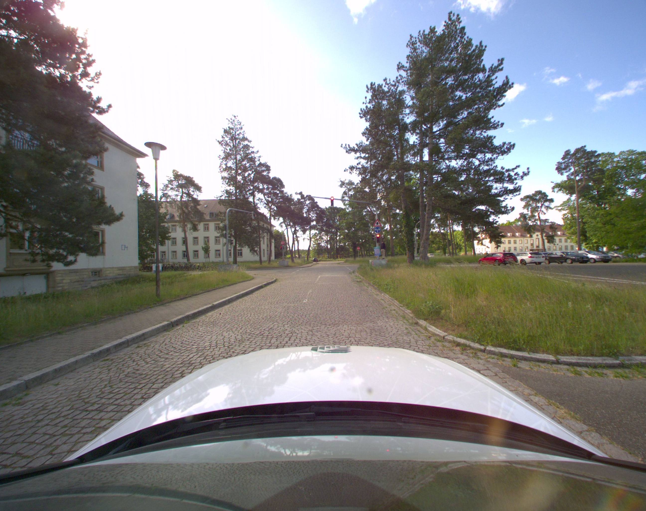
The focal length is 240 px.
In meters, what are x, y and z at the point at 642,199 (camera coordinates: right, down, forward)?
(27.84, -4.75, 21.39)

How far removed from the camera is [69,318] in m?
5.53

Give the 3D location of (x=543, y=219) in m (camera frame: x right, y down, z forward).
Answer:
(71.06, -11.26, 79.39)

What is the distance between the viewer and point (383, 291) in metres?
10.2

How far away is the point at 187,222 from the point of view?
63.8 m

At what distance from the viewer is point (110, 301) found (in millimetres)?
7247

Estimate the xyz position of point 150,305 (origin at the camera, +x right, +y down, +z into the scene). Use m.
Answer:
(-5.57, 1.59, 7.62)

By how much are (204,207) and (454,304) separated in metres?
75.1

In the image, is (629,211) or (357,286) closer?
(357,286)

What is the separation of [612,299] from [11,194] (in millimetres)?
19221

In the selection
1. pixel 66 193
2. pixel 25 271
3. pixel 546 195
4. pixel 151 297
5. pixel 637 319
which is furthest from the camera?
pixel 546 195

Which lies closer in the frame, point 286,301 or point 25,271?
point 286,301

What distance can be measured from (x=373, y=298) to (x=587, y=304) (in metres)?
5.59

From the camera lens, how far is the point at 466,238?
7992cm

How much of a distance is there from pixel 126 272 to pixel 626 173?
100810mm

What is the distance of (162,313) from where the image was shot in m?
6.75

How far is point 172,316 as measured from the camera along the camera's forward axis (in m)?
6.54

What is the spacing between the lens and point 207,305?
26.6 feet

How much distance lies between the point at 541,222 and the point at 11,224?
108 m

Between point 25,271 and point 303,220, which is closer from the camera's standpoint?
point 25,271

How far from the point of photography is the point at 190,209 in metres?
54.6

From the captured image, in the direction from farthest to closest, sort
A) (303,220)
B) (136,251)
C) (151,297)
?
1. (303,220)
2. (136,251)
3. (151,297)

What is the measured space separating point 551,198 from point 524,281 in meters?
99.1
